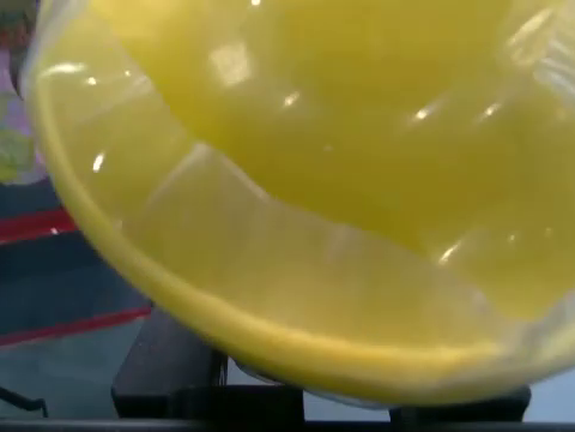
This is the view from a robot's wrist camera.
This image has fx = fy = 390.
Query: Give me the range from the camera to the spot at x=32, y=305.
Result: approximately 88.8 cm
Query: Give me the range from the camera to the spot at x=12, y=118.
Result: approximately 49.2 cm
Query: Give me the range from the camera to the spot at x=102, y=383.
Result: approximately 93.7 cm
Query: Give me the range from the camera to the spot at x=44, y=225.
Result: approximately 57.8 cm
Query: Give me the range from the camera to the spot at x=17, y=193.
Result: approximately 58.8 cm
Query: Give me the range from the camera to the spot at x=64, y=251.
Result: approximately 94.4 cm
